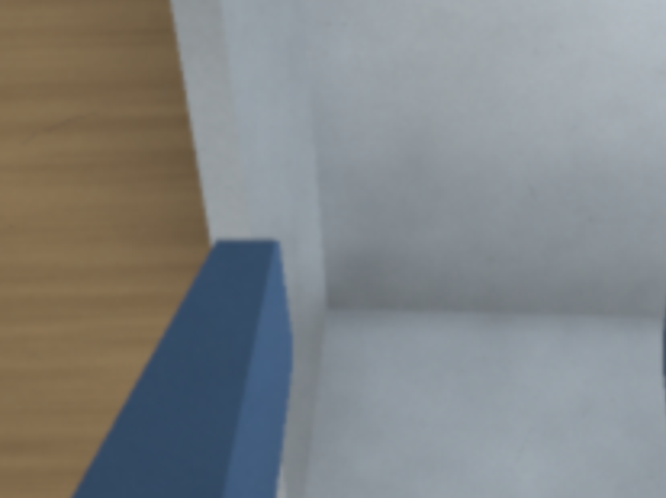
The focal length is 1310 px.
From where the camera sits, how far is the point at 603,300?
0.28 m

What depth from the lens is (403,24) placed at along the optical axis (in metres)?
0.23

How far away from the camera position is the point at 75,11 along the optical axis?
0.24 m

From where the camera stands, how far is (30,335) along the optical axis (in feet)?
1.03

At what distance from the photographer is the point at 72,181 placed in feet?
0.90

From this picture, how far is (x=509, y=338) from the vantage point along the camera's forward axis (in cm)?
28.1

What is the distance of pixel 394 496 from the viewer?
0.26 meters
